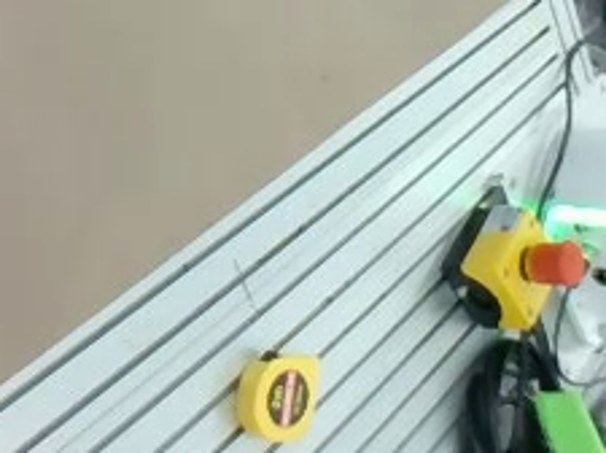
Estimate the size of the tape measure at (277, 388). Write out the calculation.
Physical size ≈ 5.7 cm
Edges: (274, 441), (280, 357)
Size in pixels = √((280 - 274)² + (441 - 357)²) = 84 px
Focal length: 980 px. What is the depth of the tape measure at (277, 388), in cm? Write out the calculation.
Depth = focal length · physical size / size in pixels = 980 · 5.7 / 84 = 66.5 cm
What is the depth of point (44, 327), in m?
0.39
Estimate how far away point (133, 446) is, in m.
0.59
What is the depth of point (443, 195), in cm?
81.1
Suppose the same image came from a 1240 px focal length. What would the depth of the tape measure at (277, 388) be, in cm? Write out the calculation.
Depth = focal length · physical size / size in pixels = 1240 · 5.7 / 84 = 84.1 cm
